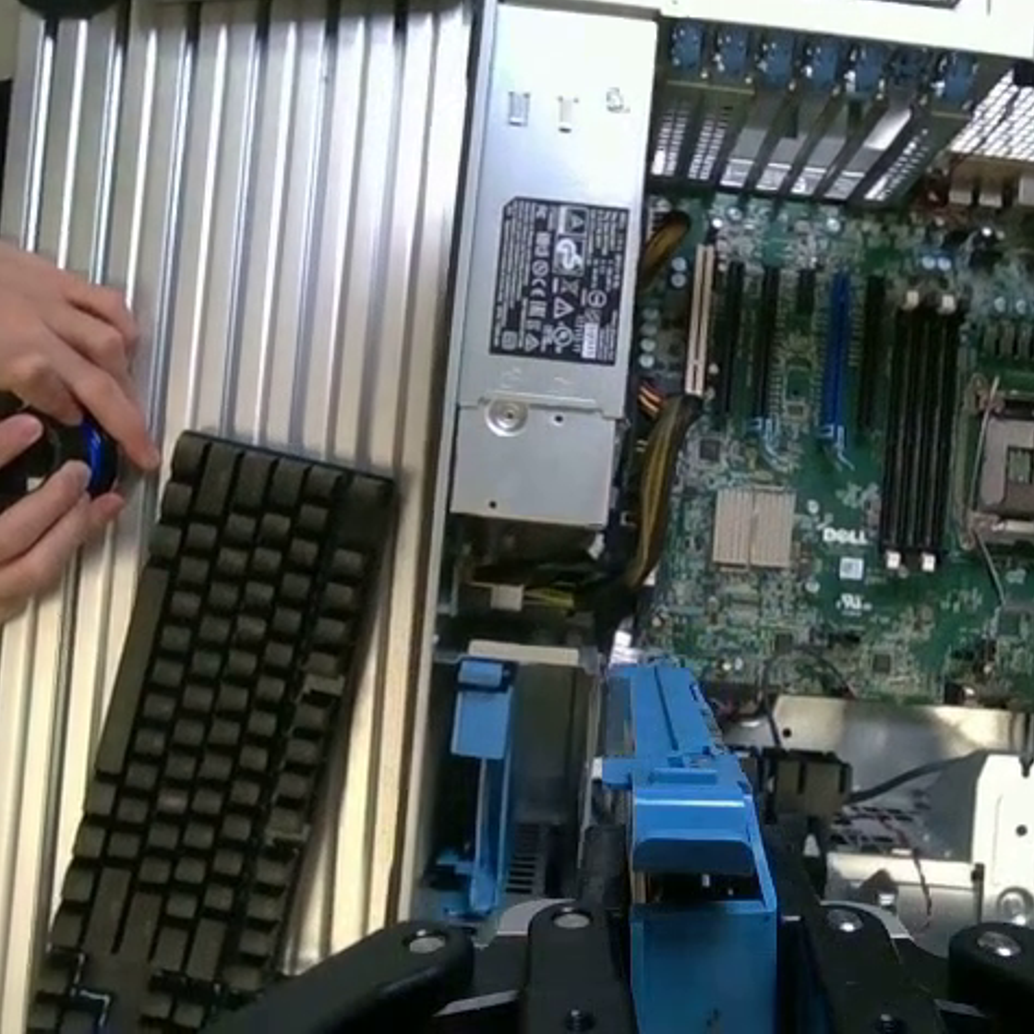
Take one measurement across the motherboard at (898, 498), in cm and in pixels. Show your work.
Real size ≈ 28.5 cm
Endpoints: (895, 700), (904, 213)
Size in the image = √((904 - 895)² + (700 - 213)²) = 487 px
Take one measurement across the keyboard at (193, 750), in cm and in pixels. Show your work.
Real size ≈ 12.3 cm
Endpoints: (105, 727), (329, 787)
Size in the image = √((329 - 105)² + (787 - 727)²) = 232 px
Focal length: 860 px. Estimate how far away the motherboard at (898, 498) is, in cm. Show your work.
Distance from the camera = focal length · real size / size in the image = 860 · 28.5 / 487 = 50.3 cm
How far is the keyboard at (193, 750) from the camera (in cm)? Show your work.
Distance from the camera = focal length · real size / size in the image = 860 · 12.3 / 232 = 45.6 cm
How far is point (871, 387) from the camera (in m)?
0.494
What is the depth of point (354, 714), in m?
0.492
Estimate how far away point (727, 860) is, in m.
0.109
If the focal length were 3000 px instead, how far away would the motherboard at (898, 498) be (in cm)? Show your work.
Distance from the camera = focal length · real size / size in the image = 3000 · 28.5 / 487 = 175.6 cm
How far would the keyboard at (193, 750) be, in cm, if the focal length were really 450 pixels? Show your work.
Distance from the camera = focal length · real size / size in the image = 450 · 12.3 / 232 = 23.9 cm
